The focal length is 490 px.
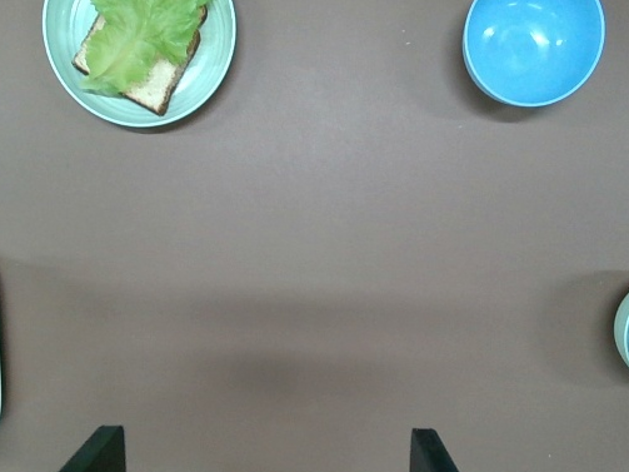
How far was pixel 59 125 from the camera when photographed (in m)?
0.530

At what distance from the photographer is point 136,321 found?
0.547 m

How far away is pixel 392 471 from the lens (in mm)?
563

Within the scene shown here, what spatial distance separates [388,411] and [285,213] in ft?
0.844

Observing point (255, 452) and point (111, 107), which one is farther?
point (255, 452)

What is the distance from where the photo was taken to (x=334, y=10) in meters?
0.523

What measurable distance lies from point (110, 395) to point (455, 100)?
51.4 cm

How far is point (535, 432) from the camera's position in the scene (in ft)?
1.842

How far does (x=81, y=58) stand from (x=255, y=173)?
215mm

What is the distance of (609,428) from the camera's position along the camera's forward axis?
56.3cm

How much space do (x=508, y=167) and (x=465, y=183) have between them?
0.049 meters

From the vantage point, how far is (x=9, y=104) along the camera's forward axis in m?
0.528

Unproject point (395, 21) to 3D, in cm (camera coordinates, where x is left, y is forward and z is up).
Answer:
(-8.6, 52.4, 22.7)

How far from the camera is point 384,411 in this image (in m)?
0.556

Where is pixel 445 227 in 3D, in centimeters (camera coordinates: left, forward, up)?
(-14.5, 54.1, 0.9)

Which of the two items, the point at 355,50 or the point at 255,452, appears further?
the point at 255,452

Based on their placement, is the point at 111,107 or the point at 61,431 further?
the point at 61,431

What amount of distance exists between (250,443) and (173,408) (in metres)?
0.100

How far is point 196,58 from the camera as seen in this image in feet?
1.712

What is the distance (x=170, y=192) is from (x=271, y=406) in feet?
0.889

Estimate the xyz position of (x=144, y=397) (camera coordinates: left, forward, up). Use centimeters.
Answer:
(20.0, 55.5, -19.0)
